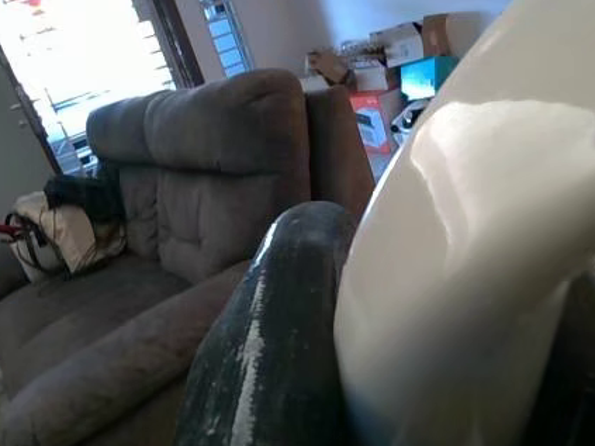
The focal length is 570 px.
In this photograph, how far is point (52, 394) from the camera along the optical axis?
98.3 centimetres

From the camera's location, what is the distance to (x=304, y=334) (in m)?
0.062

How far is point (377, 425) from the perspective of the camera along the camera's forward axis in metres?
0.058

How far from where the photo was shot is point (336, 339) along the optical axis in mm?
61

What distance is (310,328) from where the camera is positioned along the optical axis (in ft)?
0.204
